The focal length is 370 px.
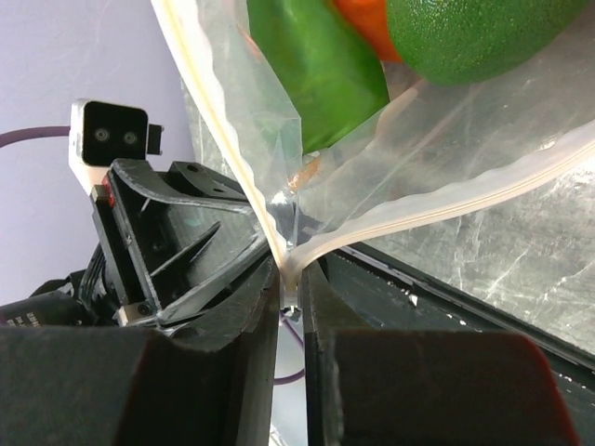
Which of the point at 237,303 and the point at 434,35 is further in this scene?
the point at 434,35

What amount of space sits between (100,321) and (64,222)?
0.43 metres

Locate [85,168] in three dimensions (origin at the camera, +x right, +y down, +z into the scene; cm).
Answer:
(-14.1, -3.4, 23.2)

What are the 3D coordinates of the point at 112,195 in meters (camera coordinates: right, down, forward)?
(-0.109, -0.015, 0.206)

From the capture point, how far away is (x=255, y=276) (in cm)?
11.9

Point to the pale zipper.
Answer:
(437, 207)

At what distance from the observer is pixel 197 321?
0.09 metres

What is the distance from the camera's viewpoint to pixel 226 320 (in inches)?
3.30

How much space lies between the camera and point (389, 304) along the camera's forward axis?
33.3 centimetres

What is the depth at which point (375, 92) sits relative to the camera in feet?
0.67

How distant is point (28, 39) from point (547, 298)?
2.141ft

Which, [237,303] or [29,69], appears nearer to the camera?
[237,303]

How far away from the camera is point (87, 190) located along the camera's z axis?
0.23 m

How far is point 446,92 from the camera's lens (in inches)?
8.87

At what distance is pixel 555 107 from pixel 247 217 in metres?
0.16

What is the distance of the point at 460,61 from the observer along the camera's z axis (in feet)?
0.46

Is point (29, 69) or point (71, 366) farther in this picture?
point (29, 69)
